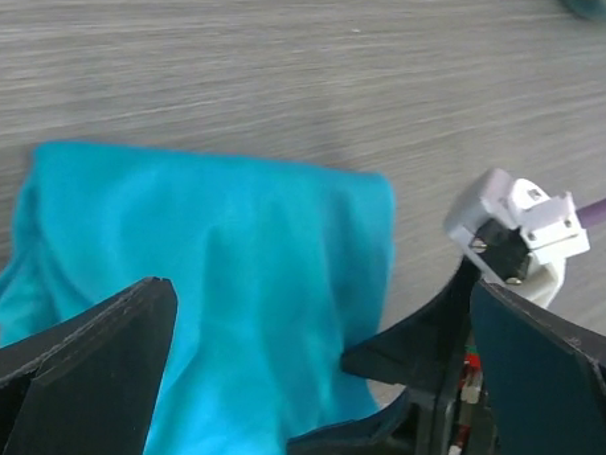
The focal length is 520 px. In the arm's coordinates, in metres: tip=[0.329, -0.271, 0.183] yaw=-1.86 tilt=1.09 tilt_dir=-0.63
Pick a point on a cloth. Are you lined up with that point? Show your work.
Cloth: pixel (274, 250)
Spot straight below the gripper: (186, 288)
Error right in the picture: about 0.049 m
Error up in the picture: about 0.021 m
Picture right, in the arm's axes = (cos(yaw), sin(yaw)) = (cos(-1.86), sin(-1.86)) = (-0.285, -0.958)
Picture up, in the arm's axes = (-sin(yaw), cos(yaw)) = (0.958, -0.285)
Move = error right * picture right + error up * picture up = 0.049 * (-0.285, -0.958) + 0.021 * (0.958, -0.285) = (0.006, -0.053) m
Target = tip + move = (0.329, -0.271) + (0.006, -0.053) = (0.335, -0.324) m
Distance to move = sqrt(0.006^2 + (-0.053)^2) = 0.053 m
Lined up (within 0.02 m)? 0.053 >= 0.02, so no
